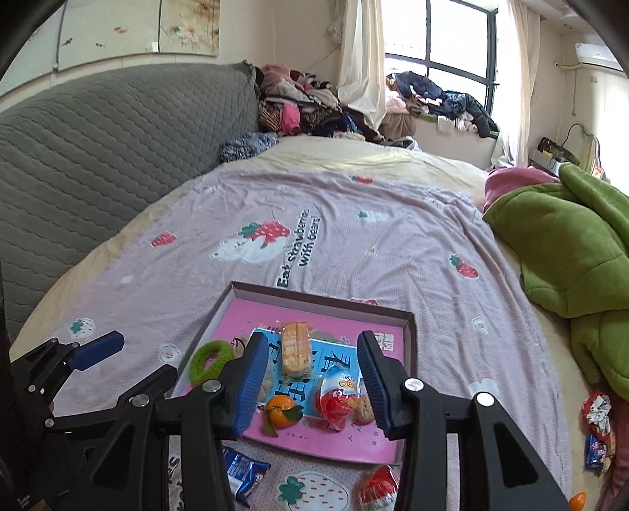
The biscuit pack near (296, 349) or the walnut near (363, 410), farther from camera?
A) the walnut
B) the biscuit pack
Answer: B
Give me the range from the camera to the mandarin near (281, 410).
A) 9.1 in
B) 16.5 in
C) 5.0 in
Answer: A
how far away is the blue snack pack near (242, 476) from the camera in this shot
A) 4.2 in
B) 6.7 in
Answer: B
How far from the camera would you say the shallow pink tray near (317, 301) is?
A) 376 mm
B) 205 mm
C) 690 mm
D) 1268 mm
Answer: A
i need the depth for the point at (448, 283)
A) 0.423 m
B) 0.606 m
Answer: A
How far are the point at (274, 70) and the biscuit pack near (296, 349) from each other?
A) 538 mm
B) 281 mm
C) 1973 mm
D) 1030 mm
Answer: C
